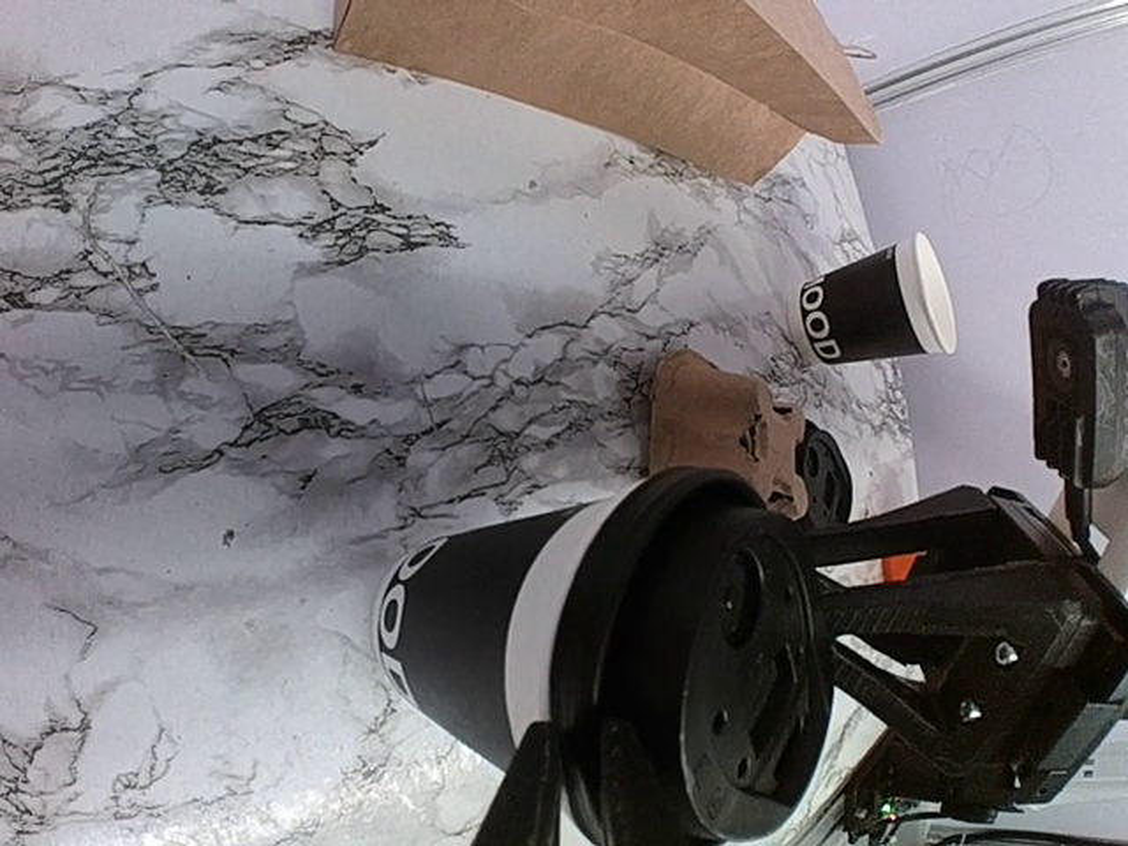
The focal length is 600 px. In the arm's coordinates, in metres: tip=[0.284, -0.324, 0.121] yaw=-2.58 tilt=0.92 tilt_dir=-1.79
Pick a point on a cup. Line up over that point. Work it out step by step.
Cup: pixel (883, 307)
Spot straight below the gripper: (484, 708)
Offset right in the image ≈ 0.308 m
Offset up in the image ≈ 0.176 m
Image right, in the arm's axes = (cos(yaw), sin(yaw)) = (cos(-2.58), sin(-2.58)) = (-0.846, -0.533)
Image up, in the arm's axes = (-sin(yaw), cos(yaw)) = (0.533, -0.846)
Move = offset right × image right + offset up × image up = 0.308 × (-0.846, -0.533) + 0.176 × (0.533, -0.846) = (-0.167, -0.313) m
New position = tip + move = (0.284, -0.324) + (-0.167, -0.313) = (0.117, -0.637) m
Distance to move = √((-0.167)² + (-0.313)²) = 0.355 m
Lined up to begin with (within 0.02 m)? 0.355 ≥ 0.02, so no
